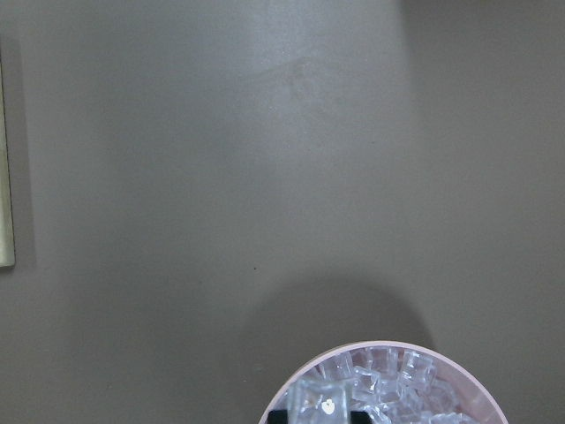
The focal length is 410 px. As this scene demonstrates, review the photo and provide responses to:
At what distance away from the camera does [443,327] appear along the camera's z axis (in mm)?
395

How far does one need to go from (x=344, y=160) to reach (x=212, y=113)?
0.142m

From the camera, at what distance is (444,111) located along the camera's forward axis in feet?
1.372

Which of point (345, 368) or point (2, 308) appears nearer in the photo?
point (345, 368)

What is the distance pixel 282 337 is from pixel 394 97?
0.869 feet

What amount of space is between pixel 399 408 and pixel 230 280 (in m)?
0.184

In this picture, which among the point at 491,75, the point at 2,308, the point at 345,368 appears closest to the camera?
the point at 345,368

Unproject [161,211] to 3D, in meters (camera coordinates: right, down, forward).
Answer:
(-0.120, 0.001, 0.401)

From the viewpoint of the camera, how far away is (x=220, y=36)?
422mm

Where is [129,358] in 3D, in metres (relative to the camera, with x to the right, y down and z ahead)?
(-0.145, 0.139, 0.385)

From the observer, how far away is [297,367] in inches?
15.25

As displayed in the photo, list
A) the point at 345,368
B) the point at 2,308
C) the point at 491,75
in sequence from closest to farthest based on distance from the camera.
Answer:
1. the point at 345,368
2. the point at 2,308
3. the point at 491,75

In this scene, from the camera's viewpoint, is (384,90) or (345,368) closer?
(345,368)

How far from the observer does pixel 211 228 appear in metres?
0.400

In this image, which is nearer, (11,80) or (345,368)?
(345,368)

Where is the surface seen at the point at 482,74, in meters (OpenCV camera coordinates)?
(0.207, -0.141, 0.424)

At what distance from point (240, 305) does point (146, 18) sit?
30.9 cm

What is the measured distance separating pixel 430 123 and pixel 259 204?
0.631 ft

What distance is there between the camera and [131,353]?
385 mm

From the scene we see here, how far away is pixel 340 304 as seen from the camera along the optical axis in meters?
0.395

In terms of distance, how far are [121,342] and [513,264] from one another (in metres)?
0.388

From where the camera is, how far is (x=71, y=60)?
41.6 centimetres

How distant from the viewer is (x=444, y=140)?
415 millimetres
